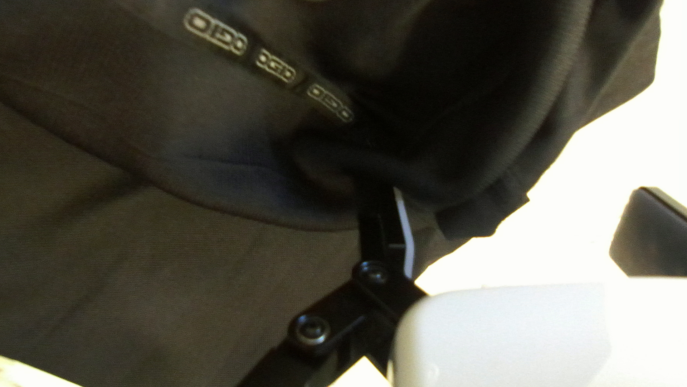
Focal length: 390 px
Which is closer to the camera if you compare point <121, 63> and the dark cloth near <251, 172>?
Point <121, 63> is closest.
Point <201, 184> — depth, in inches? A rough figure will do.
Roughly 6 inches.
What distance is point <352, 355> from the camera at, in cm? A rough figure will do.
Depth: 10 centimetres.
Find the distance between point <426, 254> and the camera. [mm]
Depth: 207 millimetres.
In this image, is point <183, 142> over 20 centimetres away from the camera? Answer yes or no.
No.
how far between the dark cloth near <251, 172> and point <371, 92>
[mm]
~58 millimetres
